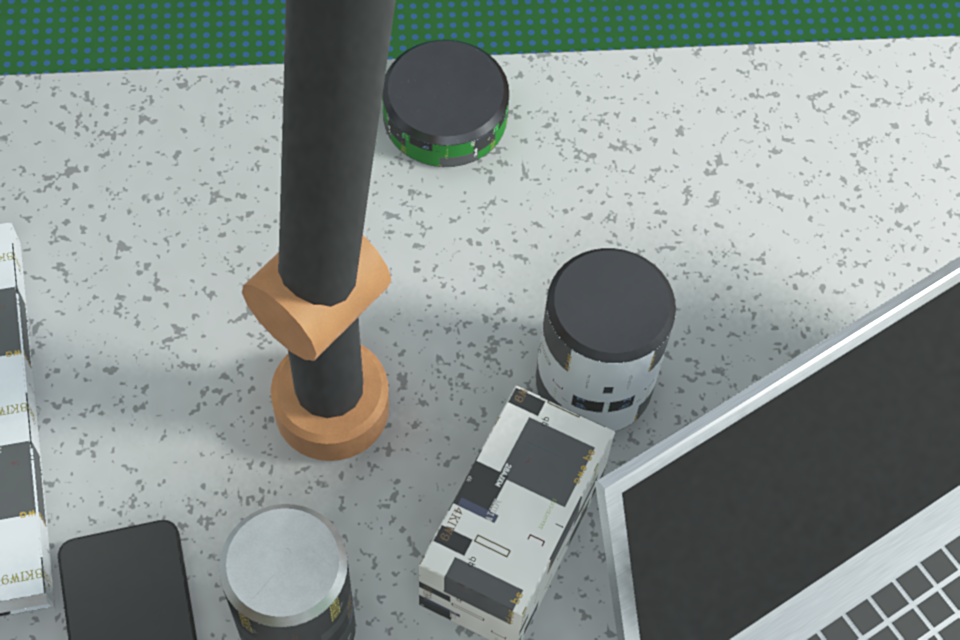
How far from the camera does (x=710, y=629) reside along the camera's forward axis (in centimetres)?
90.5

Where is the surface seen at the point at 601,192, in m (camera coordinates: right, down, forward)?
(0.081, -0.085, 1.085)

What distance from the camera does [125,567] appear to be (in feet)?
3.110

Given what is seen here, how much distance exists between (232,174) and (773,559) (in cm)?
44.0

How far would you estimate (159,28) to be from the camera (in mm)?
2236

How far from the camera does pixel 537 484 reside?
2.983ft

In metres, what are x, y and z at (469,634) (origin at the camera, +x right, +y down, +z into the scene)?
(-0.006, 0.183, 0.945)

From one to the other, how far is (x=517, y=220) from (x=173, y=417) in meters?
0.258

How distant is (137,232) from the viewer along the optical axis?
1.060m

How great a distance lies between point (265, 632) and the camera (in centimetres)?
83.6

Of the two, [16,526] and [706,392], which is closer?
[16,526]

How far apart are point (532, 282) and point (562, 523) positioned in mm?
206

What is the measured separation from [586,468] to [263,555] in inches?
7.58

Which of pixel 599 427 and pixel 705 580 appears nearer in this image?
pixel 705 580

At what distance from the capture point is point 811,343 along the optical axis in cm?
103.8

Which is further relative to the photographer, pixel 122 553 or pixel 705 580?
pixel 122 553

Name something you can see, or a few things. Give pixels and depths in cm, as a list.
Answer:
- can (605, 335): 91.3 cm

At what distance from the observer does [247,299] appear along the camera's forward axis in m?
0.860
